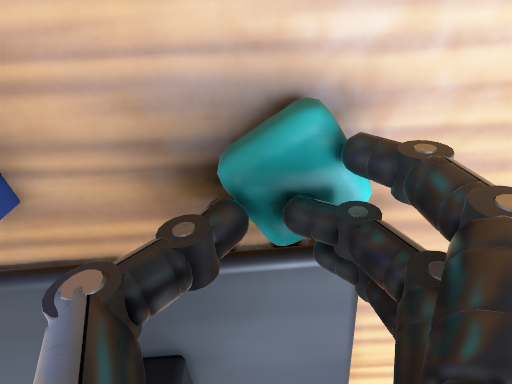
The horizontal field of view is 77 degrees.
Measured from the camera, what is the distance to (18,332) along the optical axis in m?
0.191

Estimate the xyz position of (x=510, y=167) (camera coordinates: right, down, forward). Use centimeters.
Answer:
(12.8, -1.2, 16.1)

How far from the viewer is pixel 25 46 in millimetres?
128

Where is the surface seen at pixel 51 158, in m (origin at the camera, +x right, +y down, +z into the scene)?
(-0.098, -0.016, 0.152)

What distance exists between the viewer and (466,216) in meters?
0.072

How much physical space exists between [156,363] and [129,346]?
14.4 cm

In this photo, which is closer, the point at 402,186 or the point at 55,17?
the point at 402,186

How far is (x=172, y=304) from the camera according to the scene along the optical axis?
7.20 inches

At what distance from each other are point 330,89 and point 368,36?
2.5cm

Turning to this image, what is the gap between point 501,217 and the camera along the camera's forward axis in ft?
0.211

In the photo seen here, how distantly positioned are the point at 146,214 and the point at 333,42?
122 mm

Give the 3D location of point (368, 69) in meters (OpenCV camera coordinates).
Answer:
(0.048, -0.052, 0.136)

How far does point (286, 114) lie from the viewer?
0.414 feet

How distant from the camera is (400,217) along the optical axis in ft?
0.573

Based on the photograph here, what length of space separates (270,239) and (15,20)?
0.136 m

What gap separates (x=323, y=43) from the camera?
0.130 m

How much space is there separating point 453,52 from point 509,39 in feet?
0.073

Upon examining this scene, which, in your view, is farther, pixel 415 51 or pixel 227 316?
pixel 227 316

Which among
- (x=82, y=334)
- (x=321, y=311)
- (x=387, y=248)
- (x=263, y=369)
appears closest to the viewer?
(x=82, y=334)

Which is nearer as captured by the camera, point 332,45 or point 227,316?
point 332,45

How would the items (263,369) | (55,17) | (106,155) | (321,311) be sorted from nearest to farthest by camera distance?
(55,17) → (106,155) → (321,311) → (263,369)

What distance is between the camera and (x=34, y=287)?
0.174 meters
